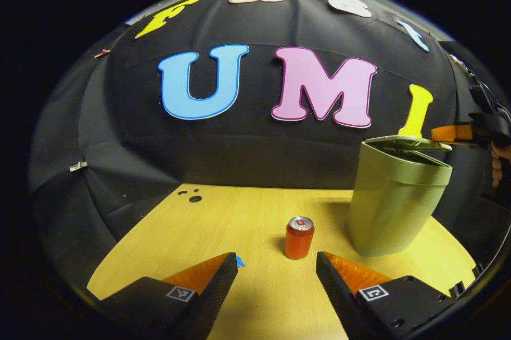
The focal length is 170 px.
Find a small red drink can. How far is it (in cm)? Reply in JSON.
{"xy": [299, 237], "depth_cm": 32.5}
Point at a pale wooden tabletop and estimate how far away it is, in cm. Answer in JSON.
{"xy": [251, 218], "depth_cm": 52.0}
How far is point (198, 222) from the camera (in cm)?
48.0
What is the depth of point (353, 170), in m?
0.625
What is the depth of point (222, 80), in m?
0.433
